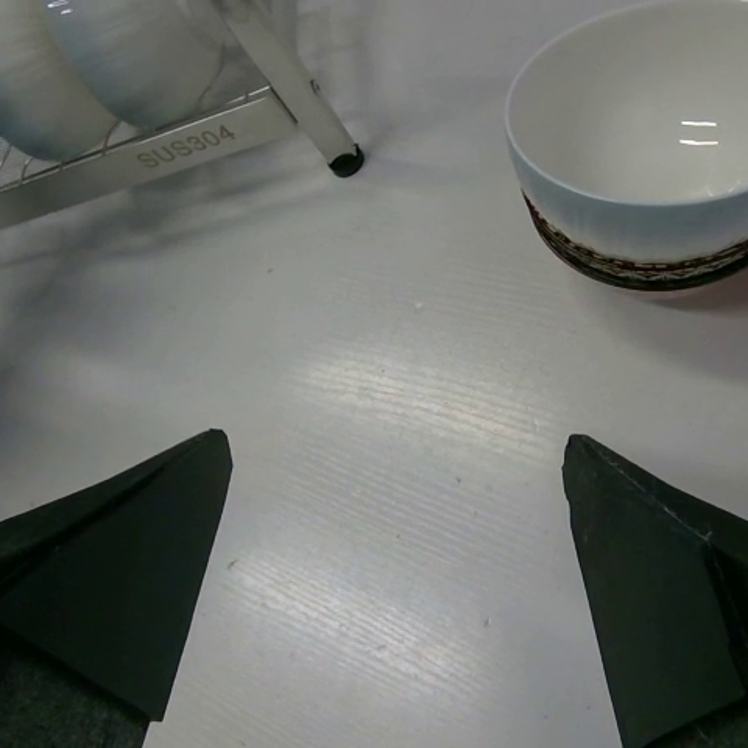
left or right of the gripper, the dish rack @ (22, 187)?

Left.

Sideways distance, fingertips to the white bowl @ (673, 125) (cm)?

Right by 11.1 centimetres.

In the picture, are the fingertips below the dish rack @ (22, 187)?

Yes.

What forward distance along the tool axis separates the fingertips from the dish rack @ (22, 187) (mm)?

254 millimetres.

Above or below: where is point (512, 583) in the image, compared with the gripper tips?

Below.

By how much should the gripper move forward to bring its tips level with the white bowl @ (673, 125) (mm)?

159 millimetres.

